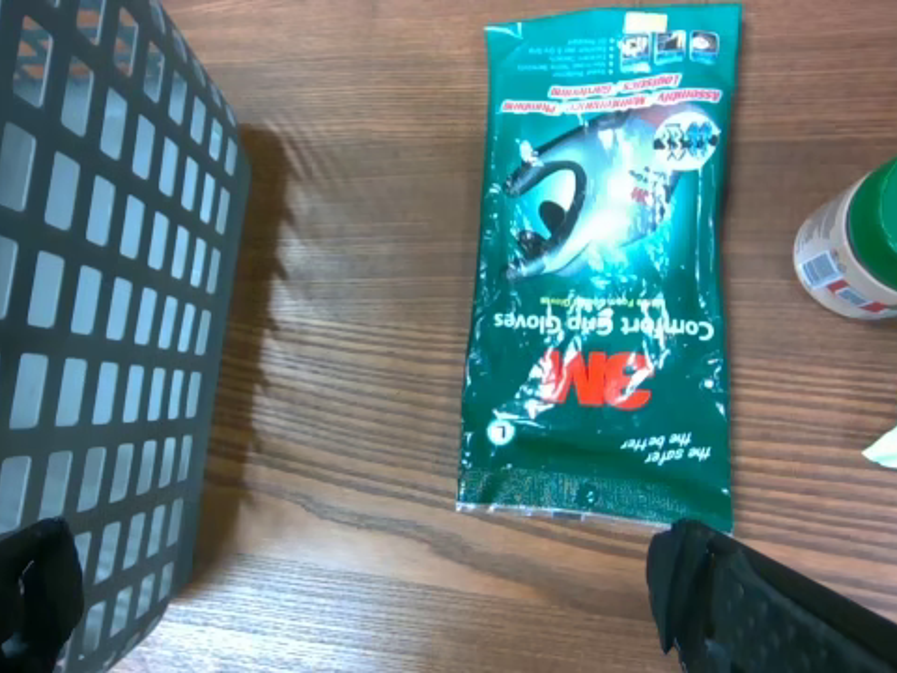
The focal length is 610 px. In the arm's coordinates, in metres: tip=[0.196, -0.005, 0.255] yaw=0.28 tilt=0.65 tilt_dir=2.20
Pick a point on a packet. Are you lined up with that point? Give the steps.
Packet: at (598, 371)
Where the gripper would land if it went straight down: (483, 463)
Error right in the image ≈ 0.063 m
Error up in the image ≈ 0.052 m
Image right, in the arm's axes = (cos(yaw), sin(yaw)) = (cos(0.28), sin(0.28)) = (0.961, 0.276)
Image up, in the arm's axes = (-sin(yaw), cos(yaw)) = (-0.276, 0.961)
Move = error right × image right + error up × image up = 0.063 × (0.961, 0.276) + 0.052 × (-0.276, 0.961) = (0.046, 0.067) m
Target = tip + move = (0.196, -0.005) + (0.046, 0.067) = (0.242, 0.062) m
Distance to move = √(0.046² + 0.067²) = 0.081 m
Lined up (within 0.02 m)? 0.081 ≥ 0.02, so no
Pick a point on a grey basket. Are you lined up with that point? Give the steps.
Grey basket: at (8, 240)
Where the gripper would land if it went straight down: (483, 463)
Error right in the image ≈ -0.137 m
Error up in the image ≈ 0.079 m
Image right, in the arm's axes = (cos(yaw), sin(yaw)) = (cos(0.28), sin(0.28)) = (0.961, 0.276)
Image up, in the arm's axes = (-sin(yaw), cos(yaw)) = (-0.276, 0.961)
Move = error right × image right + error up × image up = -0.137 × (0.961, 0.276) + 0.079 × (-0.276, 0.961) = (-0.153, 0.038) m
Target = tip + move = (0.196, -0.005) + (-0.153, 0.038) = (0.043, 0.033) m
Distance to move = √((-0.153)² + 0.038²) = 0.158 m
Lined up (within 0.02 m)? 0.158 ≥ 0.02, so no
